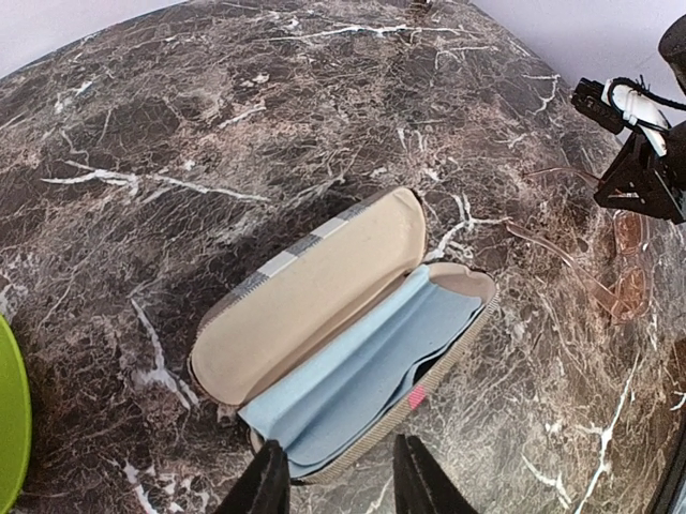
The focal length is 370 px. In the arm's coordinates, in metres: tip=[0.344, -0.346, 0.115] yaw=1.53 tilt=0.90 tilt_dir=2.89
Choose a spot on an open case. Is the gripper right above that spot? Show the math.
Open case: at (343, 332)
Where the gripper would land: (304, 442)
Error right in the image ≈ 0.024 m
Error up in the image ≈ 0.058 m
Image right, in the arm's axes = (cos(yaw), sin(yaw)) = (cos(1.53), sin(1.53)) = (0.041, 0.999)
Image up, in the arm's axes = (-sin(yaw), cos(yaw)) = (-0.999, 0.041)
Move = error right × image right + error up × image up = 0.024 × (0.041, 0.999) + 0.058 × (-0.999, 0.041) = (-0.057, 0.026) m
New position = tip + move = (0.344, -0.346) + (-0.057, 0.026) = (0.287, -0.320) m
Distance to move = √((-0.057)² + 0.026²) = 0.063 m
Lined up (within 0.02 m)? 0.063 ≥ 0.02, so no
